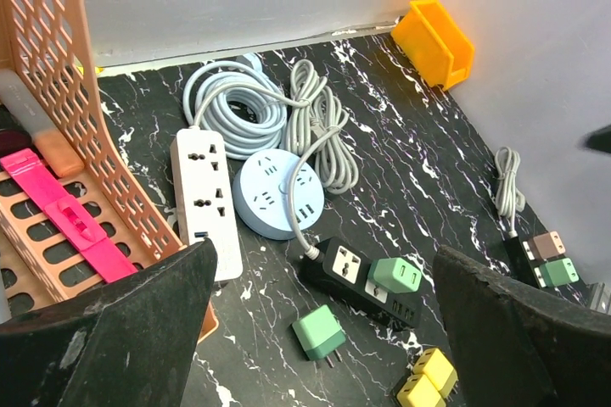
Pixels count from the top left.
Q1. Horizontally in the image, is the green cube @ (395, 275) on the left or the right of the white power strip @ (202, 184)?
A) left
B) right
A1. B

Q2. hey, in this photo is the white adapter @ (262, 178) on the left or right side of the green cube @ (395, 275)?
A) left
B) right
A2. A

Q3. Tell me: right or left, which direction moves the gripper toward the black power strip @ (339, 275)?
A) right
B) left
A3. A

